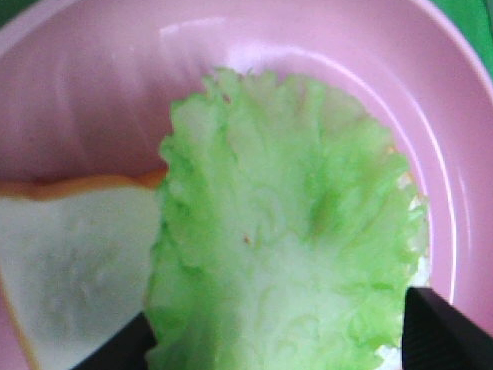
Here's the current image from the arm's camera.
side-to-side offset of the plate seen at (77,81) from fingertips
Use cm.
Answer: I'd say 5.2cm left.
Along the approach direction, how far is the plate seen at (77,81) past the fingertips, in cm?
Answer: Around 2.1cm forward.
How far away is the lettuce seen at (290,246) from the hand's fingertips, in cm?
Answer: That's about 2.5cm.
